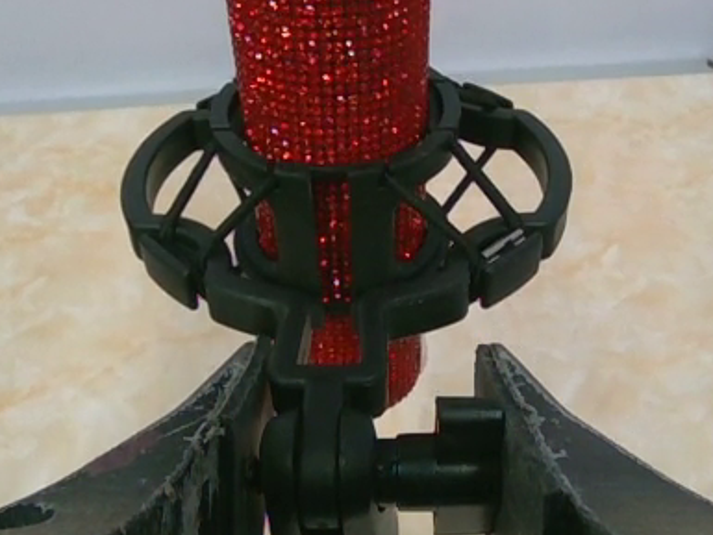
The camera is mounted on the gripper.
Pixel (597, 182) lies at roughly 516 millimeters from the camera.
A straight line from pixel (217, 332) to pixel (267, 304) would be 314 millimeters long.
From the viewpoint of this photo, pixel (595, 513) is 70 millimeters away.
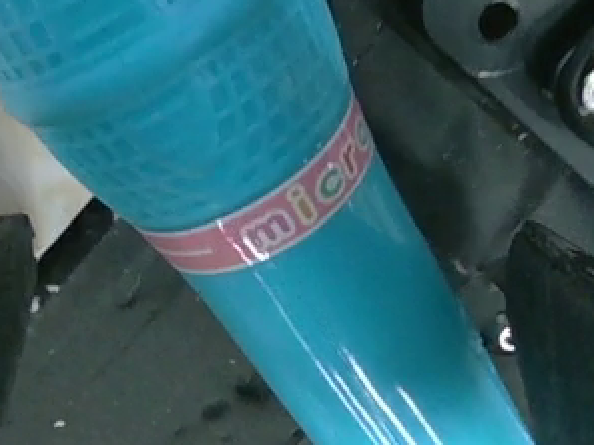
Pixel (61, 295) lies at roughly 158 millimeters from the camera.
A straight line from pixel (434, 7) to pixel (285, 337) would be 57 millimeters long.
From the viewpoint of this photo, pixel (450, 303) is 142 millimeters away.
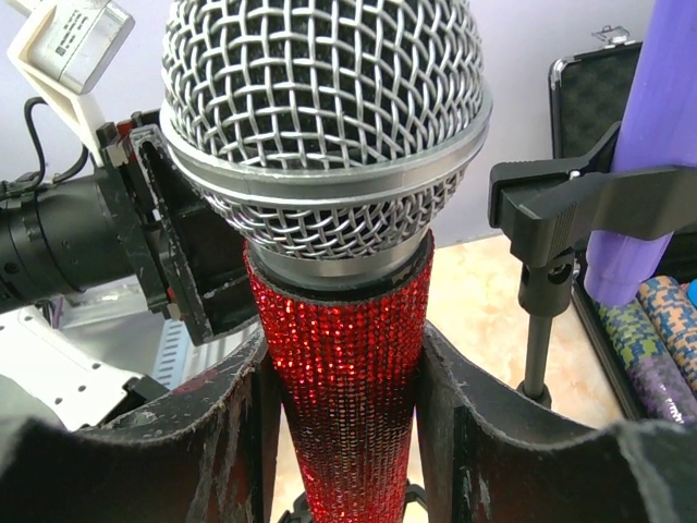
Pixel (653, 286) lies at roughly 444 millimeters from the camera.
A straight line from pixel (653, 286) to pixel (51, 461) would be 516 millimeters long.
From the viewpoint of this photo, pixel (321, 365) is 98 millimeters away.
